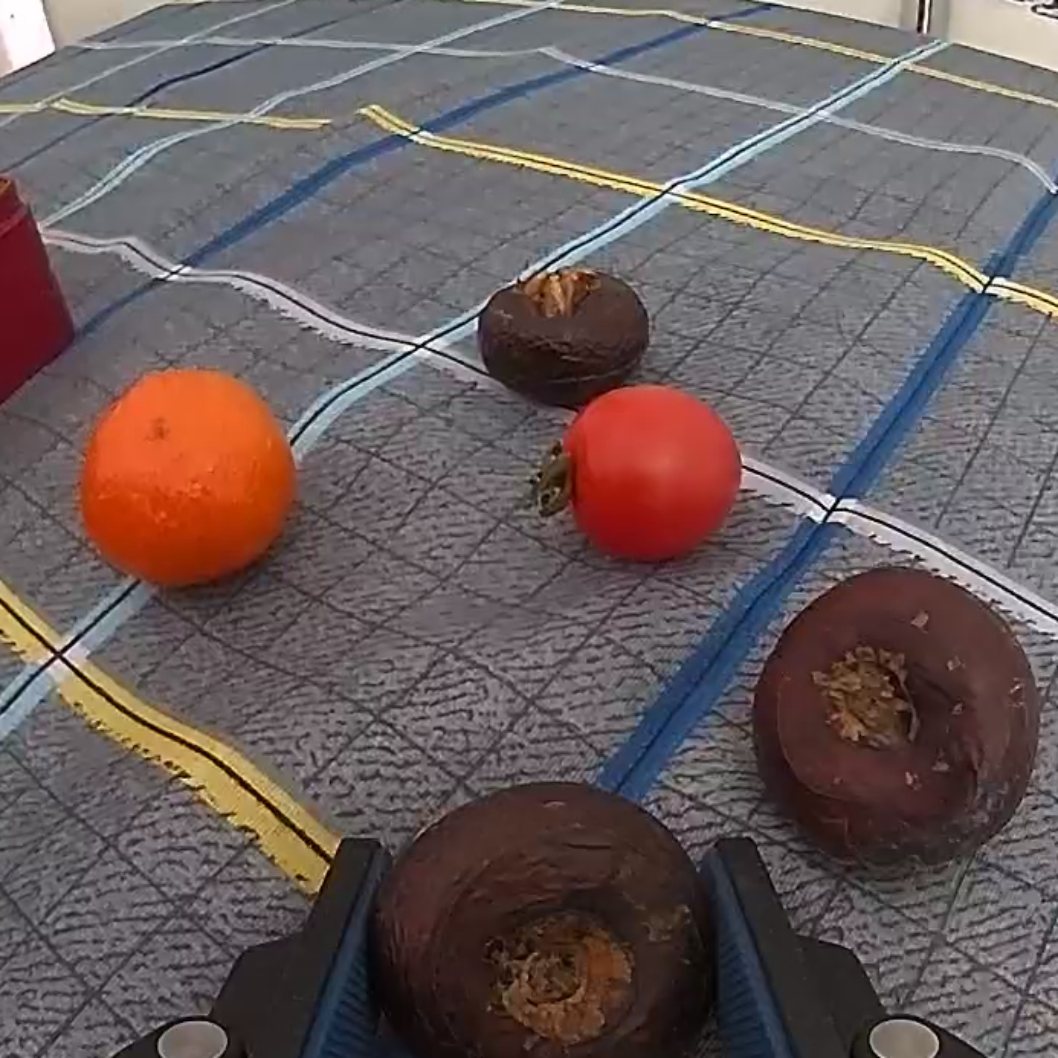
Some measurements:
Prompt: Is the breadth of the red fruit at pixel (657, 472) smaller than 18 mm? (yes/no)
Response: No

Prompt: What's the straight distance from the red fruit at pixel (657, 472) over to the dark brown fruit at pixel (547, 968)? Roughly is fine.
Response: Around 83 mm

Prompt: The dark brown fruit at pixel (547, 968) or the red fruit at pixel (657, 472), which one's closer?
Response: The dark brown fruit

